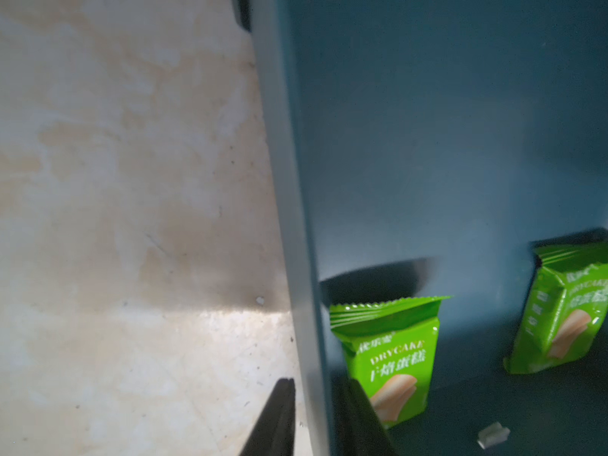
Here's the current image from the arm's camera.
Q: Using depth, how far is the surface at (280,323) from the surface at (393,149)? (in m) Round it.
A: Best guess: 0.09 m.
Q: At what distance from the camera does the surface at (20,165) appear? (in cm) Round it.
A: I'd say 8 cm.
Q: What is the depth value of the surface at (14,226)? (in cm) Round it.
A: The camera is 8 cm from the surface at (14,226).
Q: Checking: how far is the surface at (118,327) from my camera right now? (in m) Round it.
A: 0.10 m from the camera.
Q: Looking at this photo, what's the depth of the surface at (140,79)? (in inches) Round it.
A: Looks like 3 in.
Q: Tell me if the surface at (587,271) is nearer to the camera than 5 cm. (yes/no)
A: No.
